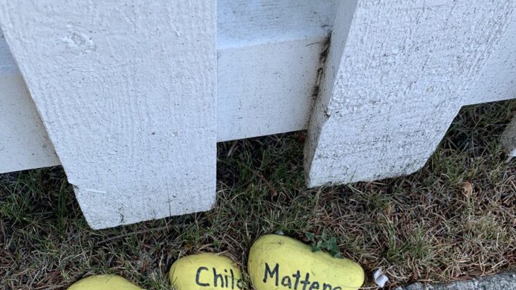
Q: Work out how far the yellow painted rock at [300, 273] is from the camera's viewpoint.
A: about 70.4 cm
